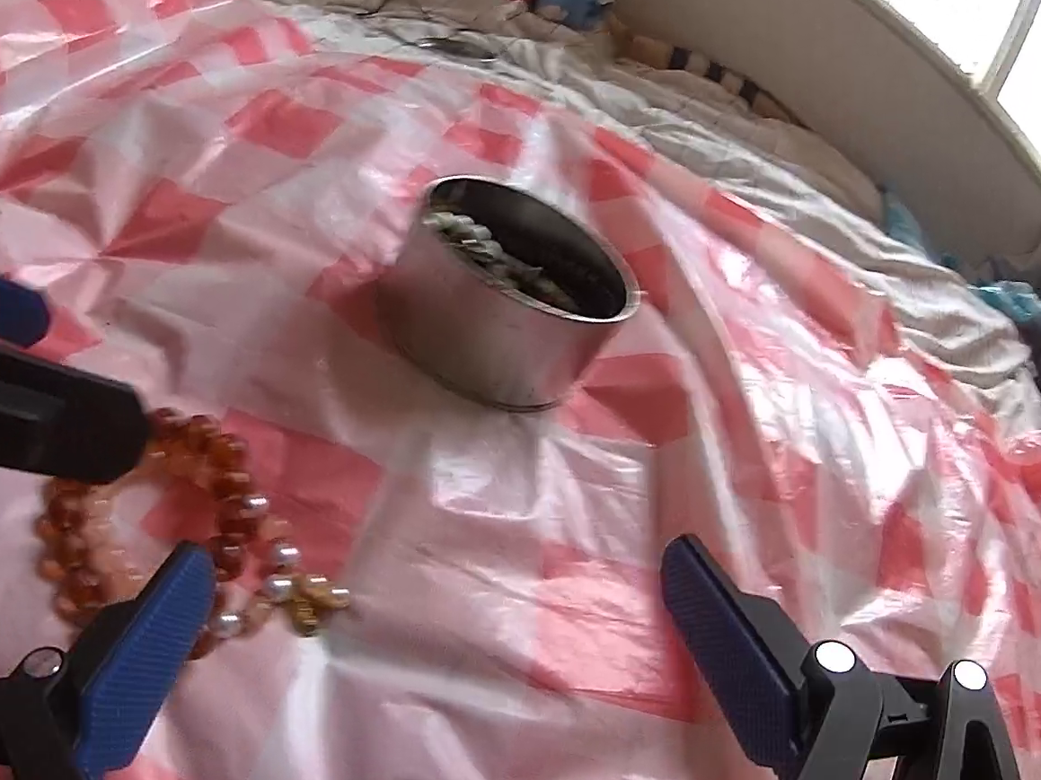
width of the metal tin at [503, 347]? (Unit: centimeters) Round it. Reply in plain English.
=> Edge to edge, the metal tin at [503, 347] spans 8 cm.
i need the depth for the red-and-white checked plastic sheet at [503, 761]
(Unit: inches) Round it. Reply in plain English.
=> Relative to the camera, the red-and-white checked plastic sheet at [503, 761] sits at a depth of 4 in.
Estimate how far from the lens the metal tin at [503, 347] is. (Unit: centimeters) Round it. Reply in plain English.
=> The metal tin at [503, 347] appears at a camera distance of 19 cm.
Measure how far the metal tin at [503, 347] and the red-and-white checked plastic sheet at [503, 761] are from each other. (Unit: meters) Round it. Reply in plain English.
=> Measured in 3D, the distance from the metal tin at [503, 347] to the red-and-white checked plastic sheet at [503, 761] is 0.13 m.
